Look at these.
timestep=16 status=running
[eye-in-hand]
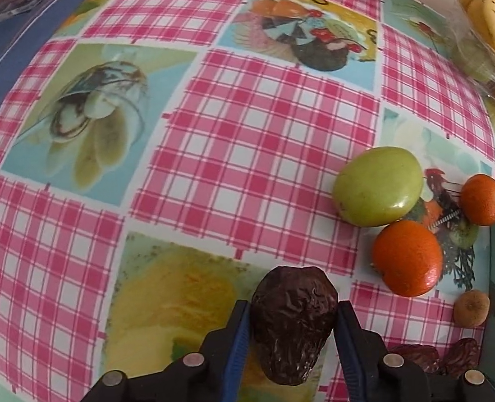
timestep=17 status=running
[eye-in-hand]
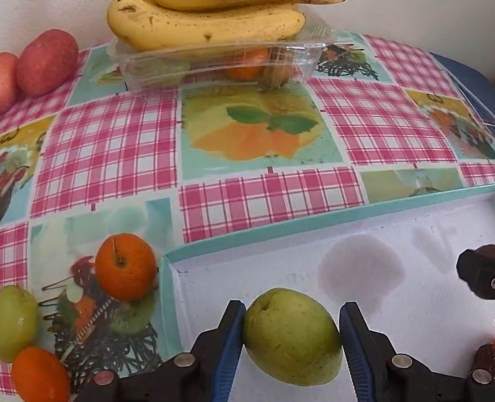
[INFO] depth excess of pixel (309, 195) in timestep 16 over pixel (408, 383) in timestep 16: 95 mm
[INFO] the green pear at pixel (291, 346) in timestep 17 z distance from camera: 91 mm
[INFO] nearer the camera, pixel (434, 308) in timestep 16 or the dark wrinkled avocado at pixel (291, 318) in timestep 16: The dark wrinkled avocado at pixel (291, 318) in timestep 16
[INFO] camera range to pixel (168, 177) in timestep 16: 145 mm
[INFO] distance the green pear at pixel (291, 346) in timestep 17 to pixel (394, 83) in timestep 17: 319 mm
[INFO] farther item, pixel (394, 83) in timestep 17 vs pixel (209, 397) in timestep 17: Pixel (394, 83) in timestep 17
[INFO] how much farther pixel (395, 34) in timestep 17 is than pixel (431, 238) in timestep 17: 167 mm
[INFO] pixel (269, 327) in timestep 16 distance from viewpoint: 102 mm
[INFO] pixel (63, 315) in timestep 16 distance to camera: 117 mm
